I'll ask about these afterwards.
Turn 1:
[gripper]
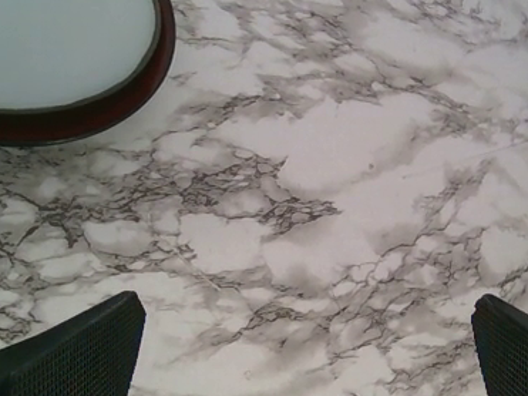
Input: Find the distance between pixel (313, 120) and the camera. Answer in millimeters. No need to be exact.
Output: 445 millimetres
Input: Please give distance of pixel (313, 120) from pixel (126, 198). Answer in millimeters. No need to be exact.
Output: 166 millimetres
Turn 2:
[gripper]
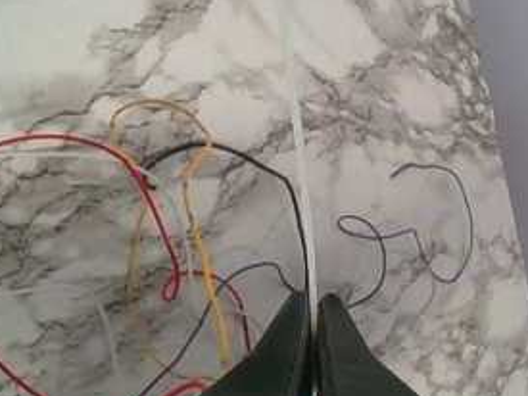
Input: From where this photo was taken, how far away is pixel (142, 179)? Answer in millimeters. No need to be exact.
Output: 395 millimetres
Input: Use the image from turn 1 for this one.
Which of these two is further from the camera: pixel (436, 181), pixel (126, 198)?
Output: pixel (436, 181)
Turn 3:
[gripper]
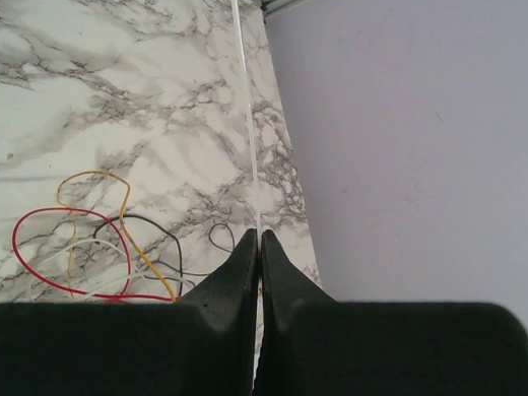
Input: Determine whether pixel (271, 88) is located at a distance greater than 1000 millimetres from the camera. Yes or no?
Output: no
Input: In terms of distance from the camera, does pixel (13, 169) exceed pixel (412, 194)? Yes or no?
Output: no
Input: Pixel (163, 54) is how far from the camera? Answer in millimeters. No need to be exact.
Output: 498 millimetres
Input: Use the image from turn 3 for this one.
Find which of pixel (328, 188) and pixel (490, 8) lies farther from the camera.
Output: pixel (328, 188)
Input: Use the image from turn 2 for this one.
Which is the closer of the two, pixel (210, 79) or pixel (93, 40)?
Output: pixel (93, 40)
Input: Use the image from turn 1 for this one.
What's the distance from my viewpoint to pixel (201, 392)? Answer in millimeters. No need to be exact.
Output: 325 millimetres
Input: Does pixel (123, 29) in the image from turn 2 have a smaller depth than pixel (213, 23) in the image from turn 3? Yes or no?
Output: yes
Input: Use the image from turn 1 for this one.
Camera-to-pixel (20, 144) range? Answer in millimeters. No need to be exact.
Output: 317 millimetres
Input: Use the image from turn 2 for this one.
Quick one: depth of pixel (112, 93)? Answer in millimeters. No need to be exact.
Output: 389 millimetres
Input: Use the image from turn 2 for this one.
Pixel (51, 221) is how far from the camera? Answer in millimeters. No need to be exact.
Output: 351 millimetres
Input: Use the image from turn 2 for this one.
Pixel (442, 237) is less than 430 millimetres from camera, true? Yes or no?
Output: no
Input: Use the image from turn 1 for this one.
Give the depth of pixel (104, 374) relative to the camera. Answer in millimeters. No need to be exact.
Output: 125 millimetres
